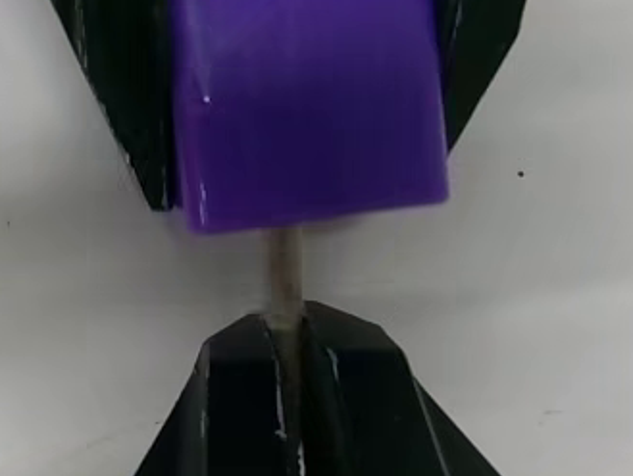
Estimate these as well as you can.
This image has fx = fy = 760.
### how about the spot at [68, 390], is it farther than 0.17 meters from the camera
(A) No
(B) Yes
A

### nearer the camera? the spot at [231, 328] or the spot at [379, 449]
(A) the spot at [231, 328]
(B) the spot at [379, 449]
B

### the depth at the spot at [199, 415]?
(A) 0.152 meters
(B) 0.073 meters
B

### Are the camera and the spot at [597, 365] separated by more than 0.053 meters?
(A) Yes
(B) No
A

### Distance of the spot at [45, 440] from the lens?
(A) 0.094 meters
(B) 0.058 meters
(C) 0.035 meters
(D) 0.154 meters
A

